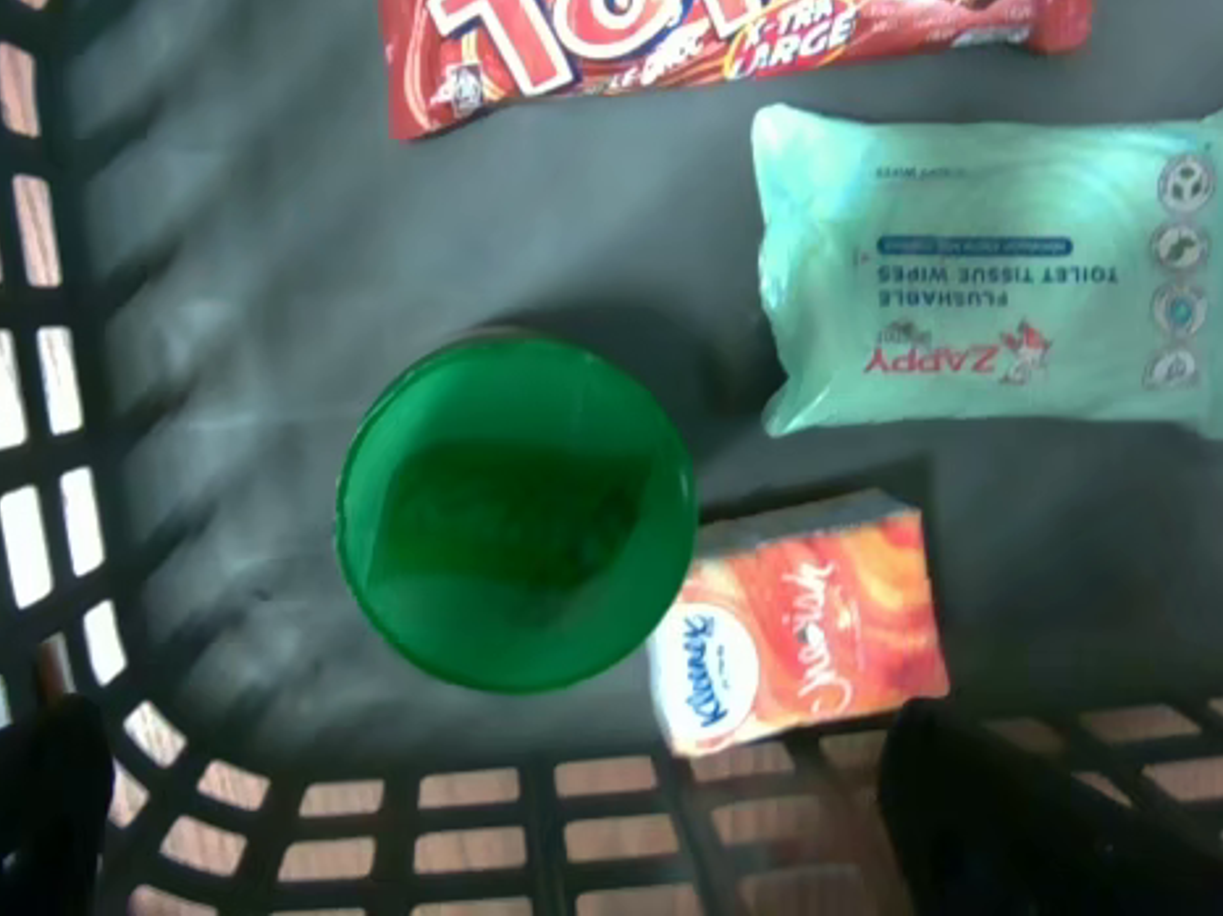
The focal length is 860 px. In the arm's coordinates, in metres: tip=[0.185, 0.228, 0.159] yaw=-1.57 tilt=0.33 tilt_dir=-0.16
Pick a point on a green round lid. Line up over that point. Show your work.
Green round lid: at (515, 507)
Going straight down, the gripper lands at: (465, 585)
Gap right in the picture ≈ 0.009 m
Gap up in the picture ≈ 0.014 m
Picture right, in the arm's axes = (cos(yaw), sin(yaw)) = (cos(-1.57), sin(-1.57)) = (0.001, -1.000)
Picture up, in the arm's axes = (-sin(yaw), cos(yaw)) = (1.000, 0.001)
Move = gap right × picture right + gap up × picture up = 0.009 × (0.001, -1.000) + 0.014 × (1.000, 0.001) = (0.014, -0.009) m
New position = tip + move = (0.185, 0.228) + (0.014, -0.009) = (0.199, 0.219) m
Distance to move = √(0.014² + (-0.009)²) = 0.017 m
Lined up before the move (within 0.02 m)? 0.017 < 0.02, so yes
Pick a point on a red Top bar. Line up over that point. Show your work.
Red Top bar: at (720, 35)
Going straight down, the gripper lands at: (465, 585)
Gap right in the picture ≈ 0.064 m
Gap up in the picture ≈ 0.120 m
Picture right, in the arm's axes = (cos(yaw), sin(yaw)) = (cos(-1.57), sin(-1.57)) = (0.001, -1.000)
Picture up, in the arm's axes = (-sin(yaw), cos(yaw)) = (1.000, 0.001)
Move = gap right × picture right + gap up × picture up = 0.064 × (0.001, -1.000) + 0.120 × (1.000, 0.001) = (0.120, -0.064) m
New position = tip + move = (0.185, 0.228) + (0.120, -0.064) = (0.305, 0.164) m
Distance to move = √(0.120² + (-0.064)²) = 0.136 m
Lined up before the move (within 0.02 m)? 0.136 ≥ 0.02, so no
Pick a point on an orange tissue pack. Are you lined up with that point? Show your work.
Orange tissue pack: at (796, 625)
Going straight down, the gripper lands at: (465, 585)
Gap right in the picture ≈ 0.086 m
Gap up in the picture ≈ -0.028 m
Picture right, in the arm's axes = (cos(yaw), sin(yaw)) = (cos(-1.57), sin(-1.57)) = (0.001, -1.000)
Picture up, in the arm's axes = (-sin(yaw), cos(yaw)) = (1.000, 0.001)
Move = gap right × picture right + gap up × picture up = 0.086 × (0.001, -1.000) + (-0.028) × (1.000, 0.001) = (-0.028, -0.086) m
New position = tip + move = (0.185, 0.228) + (-0.028, -0.086) = (0.157, 0.142) m
Distance to move = √((-0.028)² + (-0.086)²) = 0.090 m
Lined up (within 0.02 m)? 0.090 ≥ 0.02, so no
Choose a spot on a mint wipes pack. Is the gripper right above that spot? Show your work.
Mint wipes pack: at (1009, 271)
Going straight down, the gripper lands at: (465, 585)
Gap right in the picture ≈ 0.136 m
Gap up in the picture ≈ 0.062 m
Picture right, in the arm's axes = (cos(yaw), sin(yaw)) = (cos(-1.57), sin(-1.57)) = (0.001, -1.000)
Picture up, in the arm's axes = (-sin(yaw), cos(yaw)) = (1.000, 0.001)
Move = gap right × picture right + gap up × picture up = 0.136 × (0.001, -1.000) + 0.062 × (1.000, 0.001) = (0.062, -0.136) m
New position = tip + move = (0.185, 0.228) + (0.062, -0.136) = (0.247, 0.092) m
Distance to move = √(0.062² + (-0.136)²) = 0.149 m
Lined up (within 0.02 m)? 0.149 ≥ 0.02, so no
